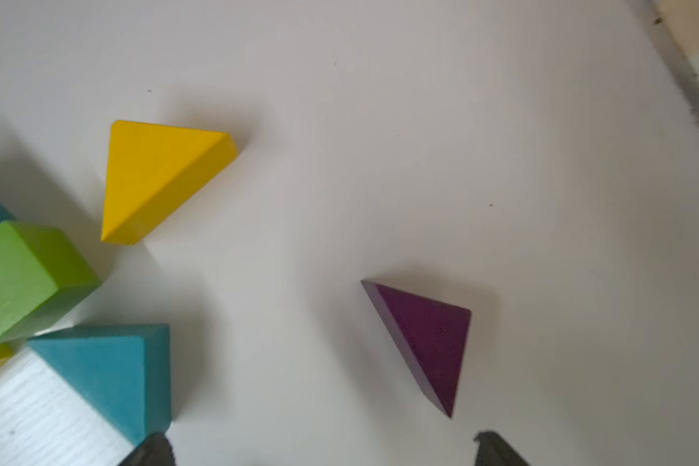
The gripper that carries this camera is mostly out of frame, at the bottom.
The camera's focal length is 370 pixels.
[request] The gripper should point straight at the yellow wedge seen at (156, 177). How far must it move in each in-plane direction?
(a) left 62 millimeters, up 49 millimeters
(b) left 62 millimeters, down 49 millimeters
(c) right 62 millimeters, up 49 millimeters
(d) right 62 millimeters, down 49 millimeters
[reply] a
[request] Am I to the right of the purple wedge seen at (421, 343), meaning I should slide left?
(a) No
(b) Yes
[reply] a
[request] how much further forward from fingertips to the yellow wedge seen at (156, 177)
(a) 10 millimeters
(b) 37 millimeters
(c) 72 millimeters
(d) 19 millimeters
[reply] c
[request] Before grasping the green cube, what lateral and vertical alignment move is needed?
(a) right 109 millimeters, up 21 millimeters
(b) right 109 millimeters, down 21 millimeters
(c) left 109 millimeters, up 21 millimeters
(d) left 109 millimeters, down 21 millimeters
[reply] c
